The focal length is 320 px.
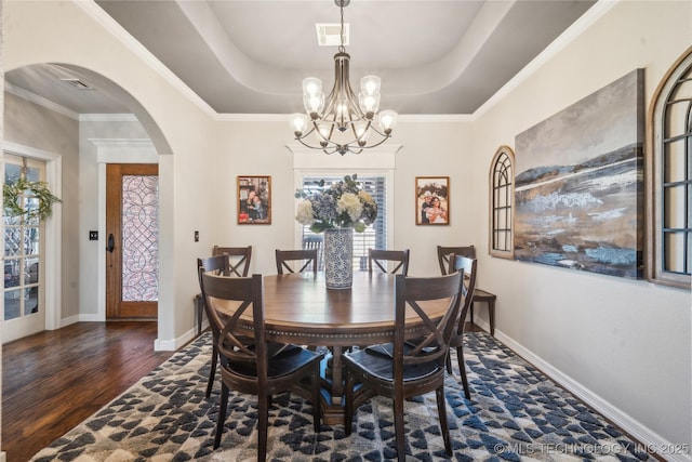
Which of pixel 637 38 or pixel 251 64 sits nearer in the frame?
pixel 637 38

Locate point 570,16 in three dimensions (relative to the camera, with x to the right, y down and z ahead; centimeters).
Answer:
(155, -148, 220)

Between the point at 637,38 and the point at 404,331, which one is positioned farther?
the point at 637,38

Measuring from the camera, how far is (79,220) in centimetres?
412

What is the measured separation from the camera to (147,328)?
382 centimetres

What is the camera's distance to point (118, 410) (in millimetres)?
2035

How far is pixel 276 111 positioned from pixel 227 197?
124 cm

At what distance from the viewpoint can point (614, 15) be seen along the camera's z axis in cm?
197

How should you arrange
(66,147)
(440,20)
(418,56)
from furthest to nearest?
(66,147), (418,56), (440,20)

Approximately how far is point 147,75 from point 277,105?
4.51 feet

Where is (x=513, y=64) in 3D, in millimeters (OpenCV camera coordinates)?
(1495, -1490, 2838)

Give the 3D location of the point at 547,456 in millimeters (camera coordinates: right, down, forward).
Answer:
(1038, 1158, 1632)

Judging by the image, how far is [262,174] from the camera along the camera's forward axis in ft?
13.4

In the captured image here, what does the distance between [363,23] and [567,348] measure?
10.0 ft

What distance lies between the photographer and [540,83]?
2.71 meters

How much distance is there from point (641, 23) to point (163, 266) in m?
3.98

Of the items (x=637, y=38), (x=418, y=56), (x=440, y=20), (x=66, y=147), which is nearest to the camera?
(x=637, y=38)

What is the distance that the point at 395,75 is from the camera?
3.51m

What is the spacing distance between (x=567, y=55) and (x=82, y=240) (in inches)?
220

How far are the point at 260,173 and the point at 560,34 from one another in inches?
130

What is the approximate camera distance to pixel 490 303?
11.0ft

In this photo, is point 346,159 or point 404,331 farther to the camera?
point 346,159

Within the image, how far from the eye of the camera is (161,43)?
101 inches
